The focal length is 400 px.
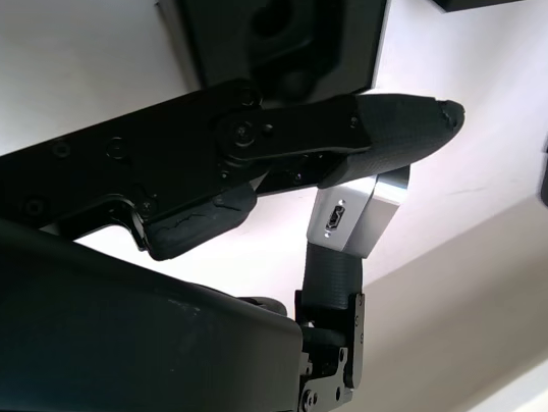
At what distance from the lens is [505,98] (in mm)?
386

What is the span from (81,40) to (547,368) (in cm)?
77.6

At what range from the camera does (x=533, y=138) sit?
51.6 cm

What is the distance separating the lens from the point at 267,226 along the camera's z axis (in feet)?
1.138

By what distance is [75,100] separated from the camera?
0.176 metres

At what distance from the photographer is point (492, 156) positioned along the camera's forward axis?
491mm

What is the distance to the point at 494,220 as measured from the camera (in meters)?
0.755

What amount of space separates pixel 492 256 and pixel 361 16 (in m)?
0.730

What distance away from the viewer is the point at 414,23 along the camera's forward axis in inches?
9.74

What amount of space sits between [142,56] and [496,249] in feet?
2.582

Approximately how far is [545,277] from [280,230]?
681 mm

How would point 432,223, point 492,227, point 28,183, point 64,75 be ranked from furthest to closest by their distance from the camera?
1. point 492,227
2. point 432,223
3. point 64,75
4. point 28,183

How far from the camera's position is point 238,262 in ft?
1.225

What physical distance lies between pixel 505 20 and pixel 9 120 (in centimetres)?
32.5

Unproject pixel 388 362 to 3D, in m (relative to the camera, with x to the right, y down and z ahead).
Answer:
(0.204, 0.279, 0.701)

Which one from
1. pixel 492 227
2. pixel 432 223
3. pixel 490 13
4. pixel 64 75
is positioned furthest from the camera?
pixel 492 227

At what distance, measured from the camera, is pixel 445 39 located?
275mm

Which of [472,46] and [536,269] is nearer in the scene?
[472,46]

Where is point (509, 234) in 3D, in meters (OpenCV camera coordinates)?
(0.460, 0.055, 0.774)

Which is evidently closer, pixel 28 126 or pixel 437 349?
pixel 28 126

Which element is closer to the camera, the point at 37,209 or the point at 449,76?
the point at 37,209

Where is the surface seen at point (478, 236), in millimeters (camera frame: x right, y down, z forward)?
(388, 57, 756)
